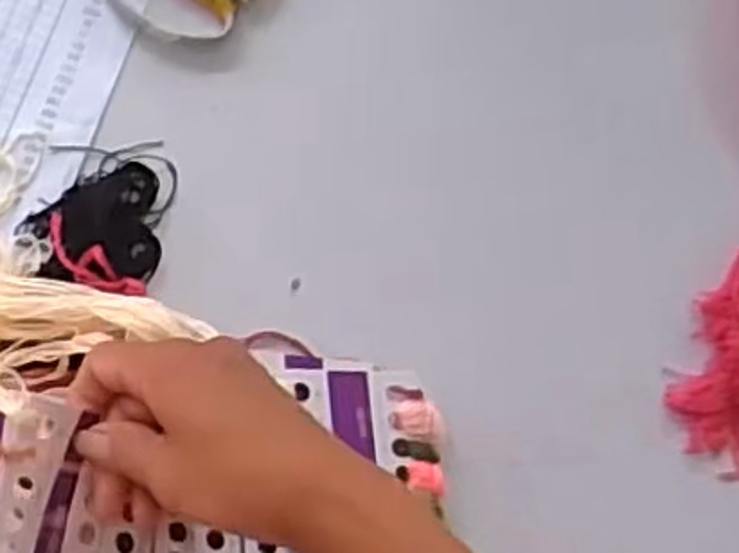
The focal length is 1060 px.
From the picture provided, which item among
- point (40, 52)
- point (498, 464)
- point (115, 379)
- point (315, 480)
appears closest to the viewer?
point (315, 480)

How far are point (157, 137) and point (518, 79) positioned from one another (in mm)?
218

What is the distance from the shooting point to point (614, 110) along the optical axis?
67.4 centimetres

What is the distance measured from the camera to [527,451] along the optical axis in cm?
64.2

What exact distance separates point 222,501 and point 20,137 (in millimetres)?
257

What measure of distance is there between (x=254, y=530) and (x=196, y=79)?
0.952 feet

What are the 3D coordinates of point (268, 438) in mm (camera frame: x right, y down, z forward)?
(-39, 61, 414)

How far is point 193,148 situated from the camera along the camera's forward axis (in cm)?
60.0

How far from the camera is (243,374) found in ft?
1.44

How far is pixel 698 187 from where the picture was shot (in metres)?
0.68

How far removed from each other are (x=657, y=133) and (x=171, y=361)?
13.95 inches

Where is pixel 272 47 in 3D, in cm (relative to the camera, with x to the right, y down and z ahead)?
(-5.6, -13.4, 62.5)

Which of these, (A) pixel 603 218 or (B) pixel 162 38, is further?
(A) pixel 603 218

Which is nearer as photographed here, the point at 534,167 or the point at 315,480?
the point at 315,480

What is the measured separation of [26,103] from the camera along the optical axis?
56.9 centimetres

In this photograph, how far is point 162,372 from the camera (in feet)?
1.46

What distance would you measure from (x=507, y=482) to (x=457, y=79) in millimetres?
227

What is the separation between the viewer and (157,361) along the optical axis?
451 mm

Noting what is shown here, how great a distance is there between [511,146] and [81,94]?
0.25m

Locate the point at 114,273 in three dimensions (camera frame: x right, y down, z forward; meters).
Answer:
(-0.132, 0.000, 0.550)

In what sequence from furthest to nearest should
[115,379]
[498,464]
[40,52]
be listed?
[498,464] > [40,52] > [115,379]

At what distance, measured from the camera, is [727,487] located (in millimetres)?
660

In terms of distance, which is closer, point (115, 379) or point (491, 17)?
point (115, 379)
